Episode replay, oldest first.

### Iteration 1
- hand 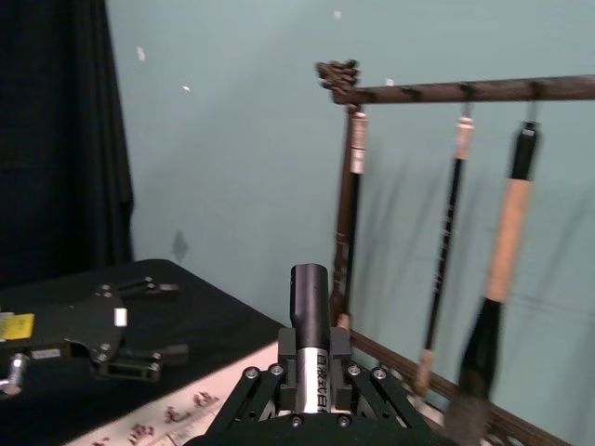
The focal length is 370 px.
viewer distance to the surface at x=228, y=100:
61 cm
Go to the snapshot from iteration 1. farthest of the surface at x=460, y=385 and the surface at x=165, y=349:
the surface at x=165, y=349

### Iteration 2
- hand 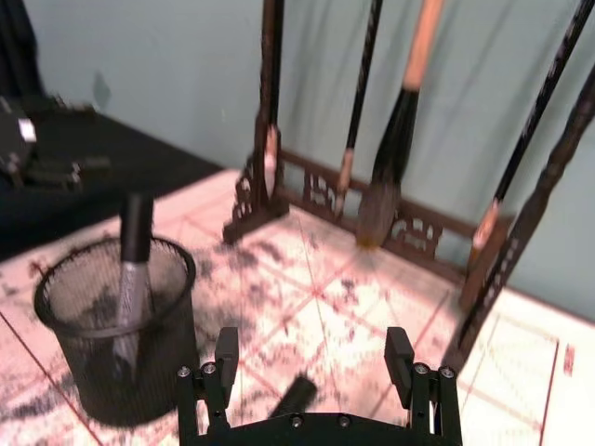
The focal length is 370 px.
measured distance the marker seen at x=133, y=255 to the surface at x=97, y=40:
60 cm
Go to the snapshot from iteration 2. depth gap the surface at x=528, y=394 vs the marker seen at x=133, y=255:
4 cm
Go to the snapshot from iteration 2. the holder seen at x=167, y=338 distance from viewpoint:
22 cm
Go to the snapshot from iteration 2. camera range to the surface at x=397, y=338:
16 cm
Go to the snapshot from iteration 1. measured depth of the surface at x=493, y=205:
35 cm
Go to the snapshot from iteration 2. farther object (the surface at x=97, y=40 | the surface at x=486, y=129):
the surface at x=97, y=40
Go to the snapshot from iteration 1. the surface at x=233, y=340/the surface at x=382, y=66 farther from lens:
the surface at x=233, y=340
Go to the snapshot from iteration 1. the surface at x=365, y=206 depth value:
45 cm
